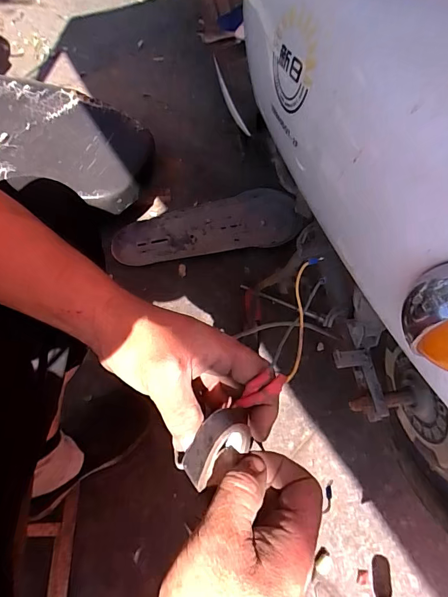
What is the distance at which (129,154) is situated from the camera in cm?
88.4

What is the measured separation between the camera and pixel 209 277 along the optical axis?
86.6 centimetres

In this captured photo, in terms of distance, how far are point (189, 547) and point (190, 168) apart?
0.94 meters

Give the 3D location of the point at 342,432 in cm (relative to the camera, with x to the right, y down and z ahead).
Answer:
(21.4, 24.0, 73.1)

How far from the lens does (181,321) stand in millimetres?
287

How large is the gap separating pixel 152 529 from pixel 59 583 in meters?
0.15

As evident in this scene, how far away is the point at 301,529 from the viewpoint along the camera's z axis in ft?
0.79

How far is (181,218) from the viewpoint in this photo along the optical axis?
0.92 metres

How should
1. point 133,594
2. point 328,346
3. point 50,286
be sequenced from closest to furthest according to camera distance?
point 50,286 → point 133,594 → point 328,346

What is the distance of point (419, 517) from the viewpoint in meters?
0.68

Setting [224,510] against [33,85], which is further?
[33,85]

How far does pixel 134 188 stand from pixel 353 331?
0.51 m

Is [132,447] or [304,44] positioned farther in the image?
[132,447]

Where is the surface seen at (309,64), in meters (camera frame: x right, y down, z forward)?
(0.067, -0.183, 0.291)

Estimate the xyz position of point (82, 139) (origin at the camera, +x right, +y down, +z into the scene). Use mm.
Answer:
(-303, -340, 785)

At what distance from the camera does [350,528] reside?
0.66 m

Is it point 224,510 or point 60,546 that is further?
point 60,546

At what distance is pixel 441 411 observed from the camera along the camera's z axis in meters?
0.47

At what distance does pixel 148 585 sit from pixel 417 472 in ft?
1.44

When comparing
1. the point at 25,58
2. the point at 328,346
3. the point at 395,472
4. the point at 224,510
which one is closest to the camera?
the point at 224,510

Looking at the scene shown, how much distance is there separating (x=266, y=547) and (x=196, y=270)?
67.7cm

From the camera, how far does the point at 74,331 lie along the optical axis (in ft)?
0.99

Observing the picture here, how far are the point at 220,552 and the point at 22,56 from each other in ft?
5.16
